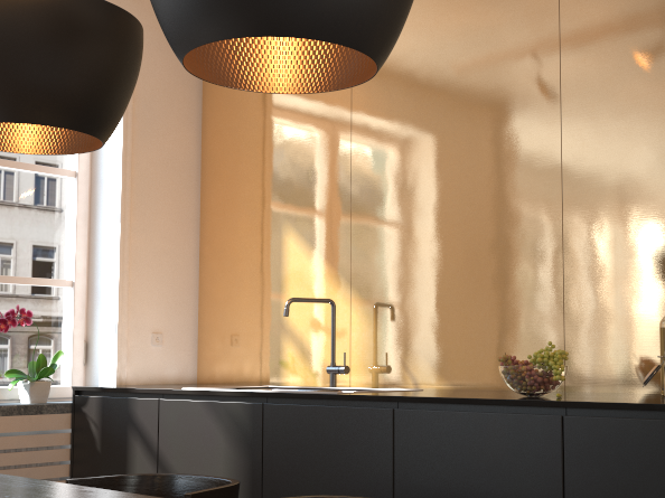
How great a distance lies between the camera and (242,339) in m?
4.79

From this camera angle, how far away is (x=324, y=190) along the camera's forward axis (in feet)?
14.7

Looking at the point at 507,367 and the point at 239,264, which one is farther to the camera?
the point at 239,264

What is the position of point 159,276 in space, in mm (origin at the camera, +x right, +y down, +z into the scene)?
(-839, 138, 4900)

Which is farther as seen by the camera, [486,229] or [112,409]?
[112,409]

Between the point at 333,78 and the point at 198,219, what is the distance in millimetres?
3621

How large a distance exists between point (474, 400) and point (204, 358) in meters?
2.31

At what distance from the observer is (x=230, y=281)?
4.89 meters

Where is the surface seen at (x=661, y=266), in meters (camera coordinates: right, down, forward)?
(1.12, 0.06, 3.29)

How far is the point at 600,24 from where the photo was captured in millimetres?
3546

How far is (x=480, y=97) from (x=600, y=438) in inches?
66.6

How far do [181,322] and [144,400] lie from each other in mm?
904

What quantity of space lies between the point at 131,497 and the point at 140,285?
2.52m

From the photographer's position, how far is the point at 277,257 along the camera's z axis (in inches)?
184

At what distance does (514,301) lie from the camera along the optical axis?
146 inches

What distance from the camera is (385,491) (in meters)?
3.15

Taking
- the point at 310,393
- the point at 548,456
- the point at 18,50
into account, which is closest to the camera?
the point at 18,50

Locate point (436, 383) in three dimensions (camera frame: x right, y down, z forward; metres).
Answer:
(0.42, 0.54, 3.94)

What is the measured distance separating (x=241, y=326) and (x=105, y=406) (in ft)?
2.60

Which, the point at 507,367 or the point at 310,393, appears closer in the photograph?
the point at 507,367

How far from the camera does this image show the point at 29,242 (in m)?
51.3

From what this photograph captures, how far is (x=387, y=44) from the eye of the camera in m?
1.37

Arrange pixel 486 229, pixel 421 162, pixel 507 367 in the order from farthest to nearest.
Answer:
1. pixel 421 162
2. pixel 486 229
3. pixel 507 367
